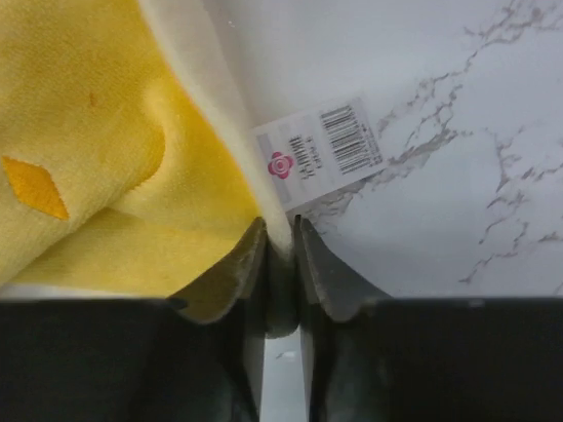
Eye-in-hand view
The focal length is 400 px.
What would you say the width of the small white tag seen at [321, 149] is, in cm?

Looks like 4.1 centimeters.

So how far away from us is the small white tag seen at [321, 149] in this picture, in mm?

150 millimeters or so.

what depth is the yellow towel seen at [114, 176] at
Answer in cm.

About 13.4 centimeters.

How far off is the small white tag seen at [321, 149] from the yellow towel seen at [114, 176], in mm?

Best guess: 73 millimeters.

